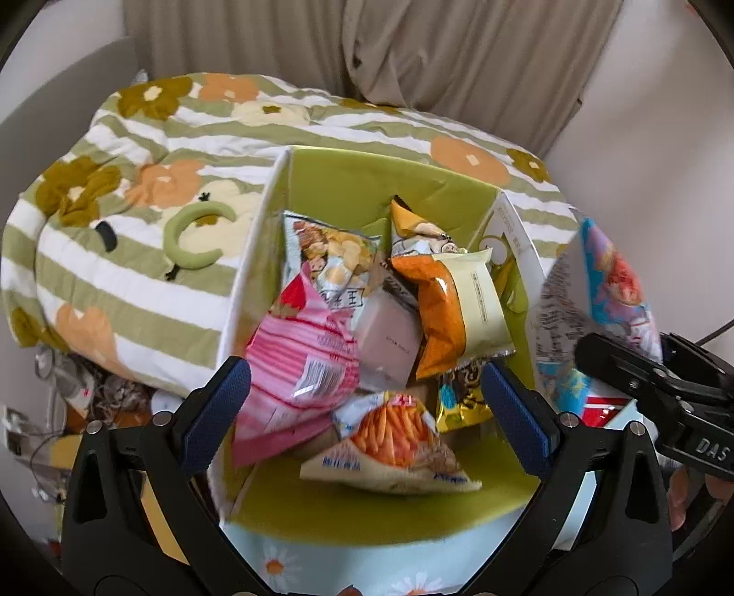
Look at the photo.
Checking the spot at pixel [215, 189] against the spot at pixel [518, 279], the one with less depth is the spot at pixel [518, 279].
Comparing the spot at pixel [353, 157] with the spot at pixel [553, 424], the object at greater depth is the spot at pixel [353, 157].
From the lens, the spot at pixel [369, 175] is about 11.1 in away.
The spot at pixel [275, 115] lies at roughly 29.6 in from the camera.
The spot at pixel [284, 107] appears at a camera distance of 31.7 in.
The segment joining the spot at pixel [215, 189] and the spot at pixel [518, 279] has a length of 26.8 in.
